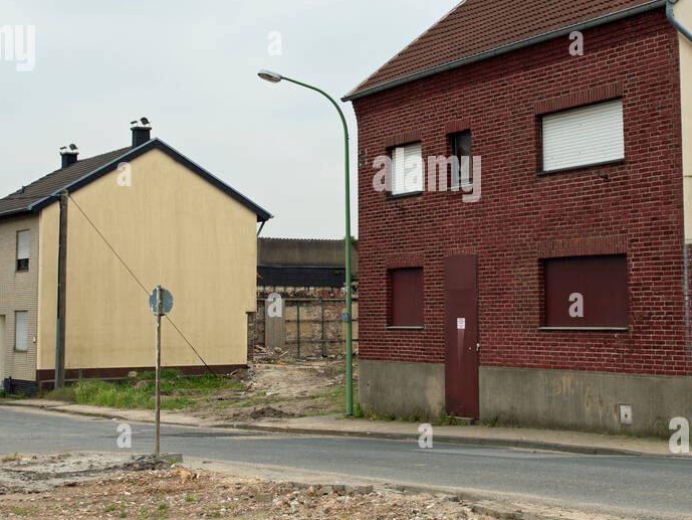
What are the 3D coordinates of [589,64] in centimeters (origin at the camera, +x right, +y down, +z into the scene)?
(415, -333, 1904)

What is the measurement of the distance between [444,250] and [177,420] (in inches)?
321

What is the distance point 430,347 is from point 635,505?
12474 millimetres

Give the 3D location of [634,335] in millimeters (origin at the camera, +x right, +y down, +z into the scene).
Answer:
(4624, 1213, 17984)

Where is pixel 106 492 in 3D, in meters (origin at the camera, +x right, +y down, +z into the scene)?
(-2.40, 2.34, 11.74)

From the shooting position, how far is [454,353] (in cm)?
2210

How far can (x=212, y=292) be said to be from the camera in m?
41.9

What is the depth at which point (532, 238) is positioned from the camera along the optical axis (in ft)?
66.2

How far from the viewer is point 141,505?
1081 cm

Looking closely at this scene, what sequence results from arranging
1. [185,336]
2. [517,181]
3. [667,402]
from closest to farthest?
[667,402] < [517,181] < [185,336]

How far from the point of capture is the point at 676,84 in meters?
17.4

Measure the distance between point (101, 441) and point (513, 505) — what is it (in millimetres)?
11809

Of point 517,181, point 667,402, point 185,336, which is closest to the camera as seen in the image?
point 667,402

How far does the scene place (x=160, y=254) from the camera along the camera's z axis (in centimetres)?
4116

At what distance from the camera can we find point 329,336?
148 feet

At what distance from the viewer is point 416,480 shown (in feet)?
41.6

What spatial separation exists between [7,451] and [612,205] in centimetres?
1034

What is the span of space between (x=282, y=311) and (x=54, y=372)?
9.61 m

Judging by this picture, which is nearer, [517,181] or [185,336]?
[517,181]

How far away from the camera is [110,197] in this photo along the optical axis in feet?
132

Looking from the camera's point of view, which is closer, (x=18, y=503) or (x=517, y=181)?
(x=18, y=503)

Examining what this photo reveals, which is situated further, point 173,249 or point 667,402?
point 173,249

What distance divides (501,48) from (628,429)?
7367mm
